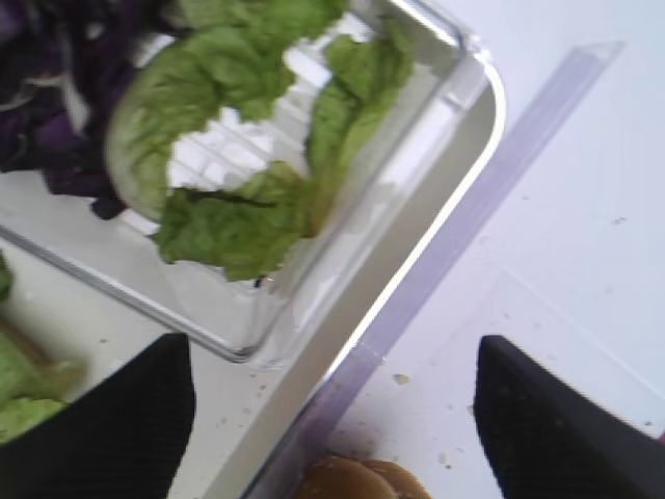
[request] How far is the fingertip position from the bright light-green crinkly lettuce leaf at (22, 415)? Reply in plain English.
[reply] Straight-line range from the fingertips to the bright light-green crinkly lettuce leaf at (22, 415): 146 millimeters.
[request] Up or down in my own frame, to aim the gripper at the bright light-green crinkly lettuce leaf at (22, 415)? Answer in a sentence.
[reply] In the tool frame, the vertical direction toward the bright light-green crinkly lettuce leaf at (22, 415) is down.
